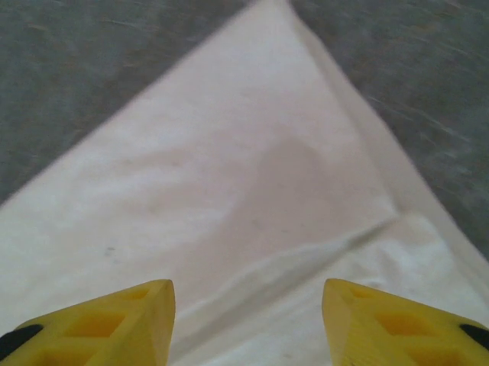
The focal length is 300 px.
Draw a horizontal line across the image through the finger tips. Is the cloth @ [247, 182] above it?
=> Yes.
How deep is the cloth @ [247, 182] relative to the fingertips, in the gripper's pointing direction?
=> Close to 6.8cm.
